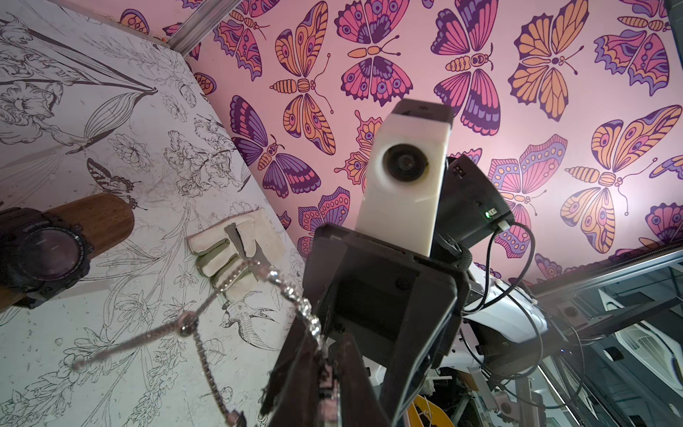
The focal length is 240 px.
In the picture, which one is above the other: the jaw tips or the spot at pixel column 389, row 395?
the jaw tips
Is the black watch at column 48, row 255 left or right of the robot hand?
left
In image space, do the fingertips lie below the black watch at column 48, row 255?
yes
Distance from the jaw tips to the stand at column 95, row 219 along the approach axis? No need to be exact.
13cm
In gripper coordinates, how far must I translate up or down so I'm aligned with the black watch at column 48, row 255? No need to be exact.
2cm down
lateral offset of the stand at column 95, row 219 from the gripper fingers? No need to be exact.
22cm to the left
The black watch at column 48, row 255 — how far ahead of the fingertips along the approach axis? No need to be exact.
8cm
